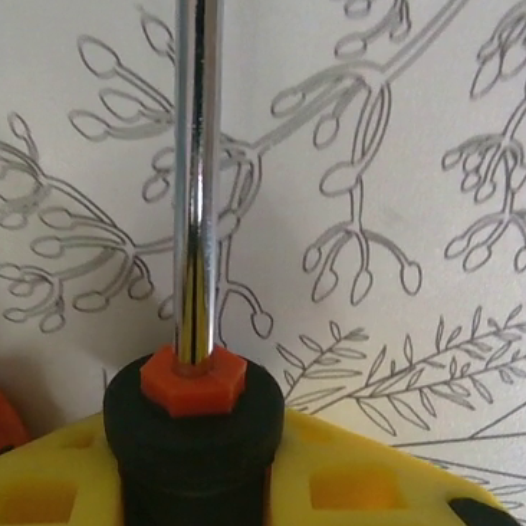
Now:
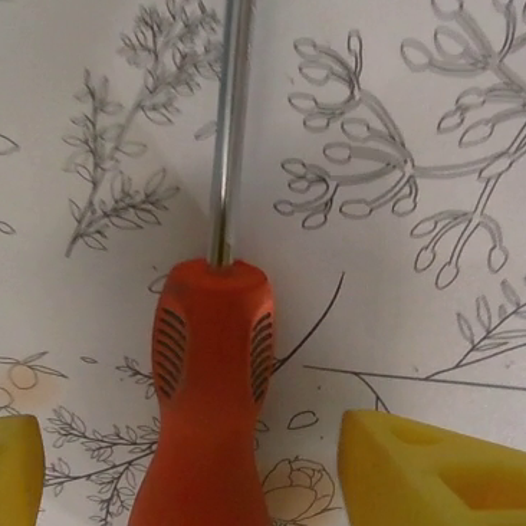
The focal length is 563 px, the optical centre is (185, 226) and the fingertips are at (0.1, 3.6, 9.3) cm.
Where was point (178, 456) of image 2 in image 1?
out of view
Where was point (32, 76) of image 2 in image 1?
out of view
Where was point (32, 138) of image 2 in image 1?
out of view
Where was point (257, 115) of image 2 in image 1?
out of view
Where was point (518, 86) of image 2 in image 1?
[214, 135]
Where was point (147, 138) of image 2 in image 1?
out of view
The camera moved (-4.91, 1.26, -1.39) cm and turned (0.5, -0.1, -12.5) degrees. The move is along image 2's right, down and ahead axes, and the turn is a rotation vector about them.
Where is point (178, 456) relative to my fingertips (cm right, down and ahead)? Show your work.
In image 1: out of view, so can't triangulate
Depth by eye: about 10.4 cm
Right of the camera = (x - centre x) * depth / focal length = (178 - 185) * 10.4 / 563 = -0.1 cm
Down from the camera = (y - centre y) * depth / focal length = (456 - 226) * 10.4 / 563 = 4.2 cm
Offset = (right, down, depth) - fingertips = (-0.1, 4.2, 10.4) - (0.1, 3.6, 9.3) = (-0.2, 0.6, 1.1) cm
Between the fingers? maybe
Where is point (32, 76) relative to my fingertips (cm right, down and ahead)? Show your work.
In image 1: out of view, so can't triangulate
Depth by eye: about 10.5 cm
Right of the camera = (x - centre x) * depth / focal length = (32 - 185) * 10.5 / 563 = -2.9 cm
Down from the camera = (y - centre y) * depth / focal length = (76 - 226) * 10.5 / 563 = -2.8 cm
Offset = (right, down, depth) - fingertips = (-2.9, -2.8, 10.5) - (0.1, 3.6, 9.3) = (-3.0, -6.4, 1.2) cm
Between the fingers? no
